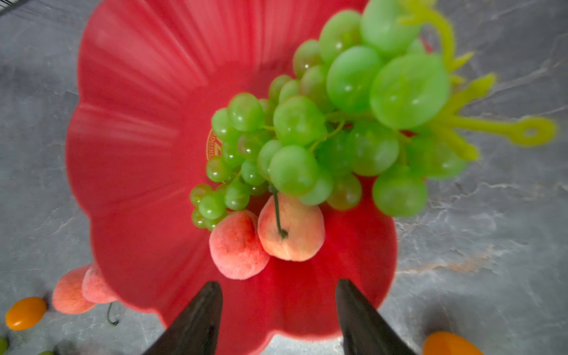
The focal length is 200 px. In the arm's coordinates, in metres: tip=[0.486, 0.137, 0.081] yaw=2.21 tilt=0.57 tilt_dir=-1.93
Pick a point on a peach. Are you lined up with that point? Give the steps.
Peach: pixel (298, 247)
Going straight down, the gripper lands at: (290, 266)
Error right in the picture ≈ 0.007 m
Error up in the picture ≈ 0.014 m
Picture right, in the arm's axes = (cos(yaw), sin(yaw)) = (cos(2.21), sin(2.21)) = (-0.597, 0.803)
Picture up, in the arm's axes = (-sin(yaw), cos(yaw)) = (-0.803, -0.597)
Move = error right × picture right + error up × picture up = 0.007 × (-0.597, 0.803) + 0.014 × (-0.803, -0.597) = (-0.015, -0.003) m
Target = tip + move = (0.486, 0.137) + (-0.015, -0.003) = (0.471, 0.134) m
Distance to move = √((-0.015)² + (-0.003)²) = 0.015 m
Lined up (within 0.02 m)? 0.015 < 0.02, so yes
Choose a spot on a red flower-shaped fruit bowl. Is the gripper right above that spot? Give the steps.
Red flower-shaped fruit bowl: pixel (168, 57)
Going straight down, the gripper lands at: (290, 266)
Error right in the picture ≈ -0.109 m
Error up in the picture ≈ 0.146 m
Picture right, in the arm's axes = (cos(yaw), sin(yaw)) = (cos(2.21), sin(2.21)) = (-0.597, 0.803)
Picture up, in the arm's axes = (-sin(yaw), cos(yaw)) = (-0.803, -0.597)
Move = error right × picture right + error up × picture up = -0.109 × (-0.597, 0.803) + 0.146 × (-0.803, -0.597) = (-0.052, -0.175) m
Target = tip + move = (0.486, 0.137) + (-0.052, -0.175) = (0.434, -0.038) m
Distance to move = √((-0.052)² + (-0.175)²) = 0.183 m
Lined up (within 0.02 m)? 0.183 ≥ 0.02, so no
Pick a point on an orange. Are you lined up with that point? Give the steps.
Orange: pixel (442, 343)
Going straight down, the gripper lands at: (290, 266)
Error right in the picture ≈ 0.085 m
Error up in the picture ≈ -0.041 m
Picture right, in the arm's axes = (cos(yaw), sin(yaw)) = (cos(2.21), sin(2.21)) = (-0.597, 0.803)
Picture up, in the arm's axes = (-sin(yaw), cos(yaw)) = (-0.803, -0.597)
Move = error right × picture right + error up × picture up = 0.085 × (-0.597, 0.803) + (-0.041) × (-0.803, -0.597) = (-0.018, 0.093) m
Target = tip + move = (0.486, 0.137) + (-0.018, 0.093) = (0.468, 0.230) m
Distance to move = √((-0.018)² + 0.093²) = 0.095 m
Lined up (within 0.02 m)? 0.095 ≥ 0.02, so no
